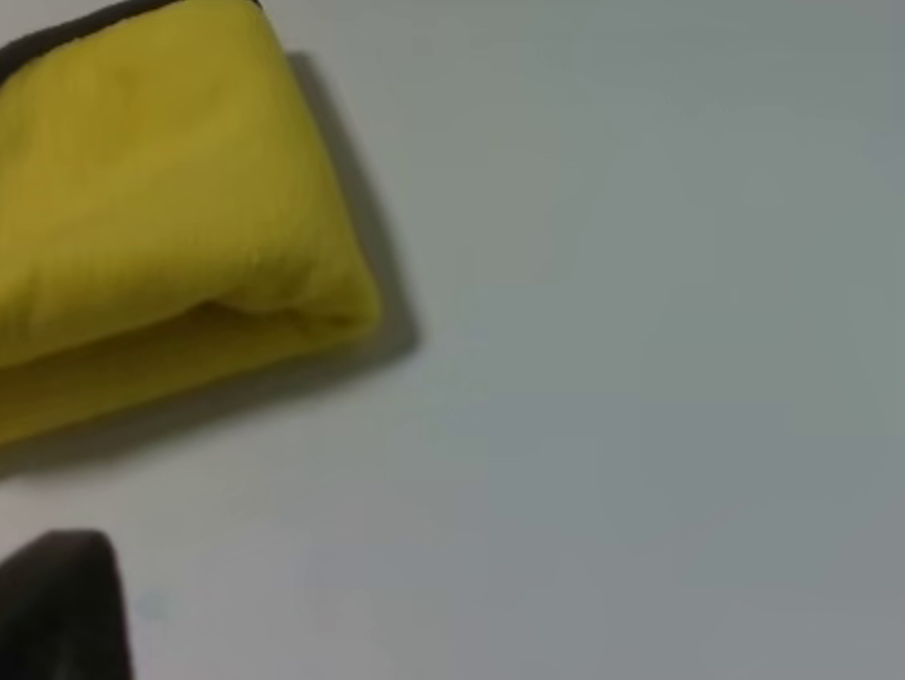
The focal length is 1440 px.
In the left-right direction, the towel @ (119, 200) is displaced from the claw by 5.9 inches to the left.
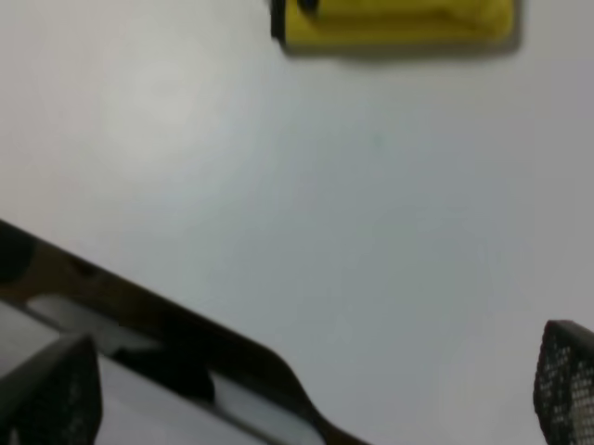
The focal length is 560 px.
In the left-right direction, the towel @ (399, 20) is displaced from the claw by 2.9 inches to the right.
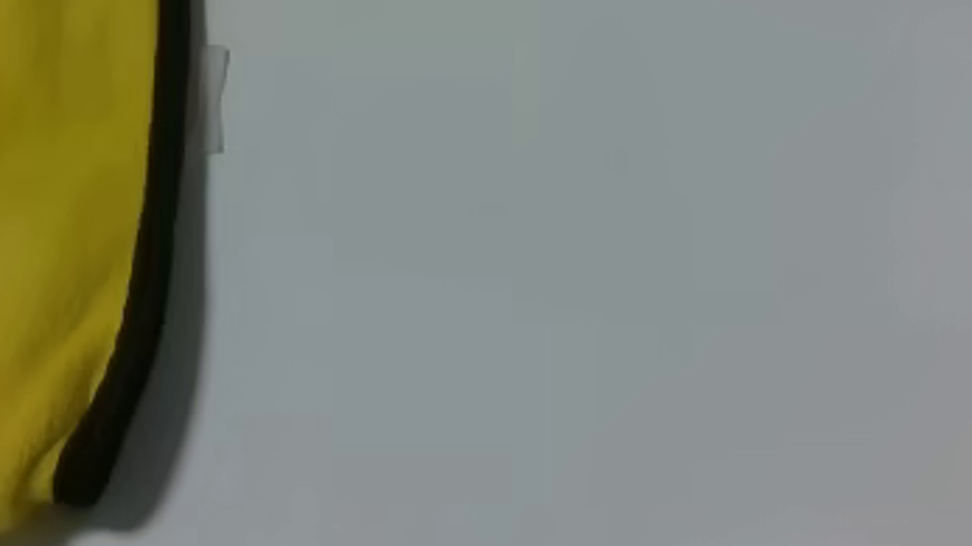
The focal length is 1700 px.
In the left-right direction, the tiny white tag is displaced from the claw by 1.1 inches to the left.
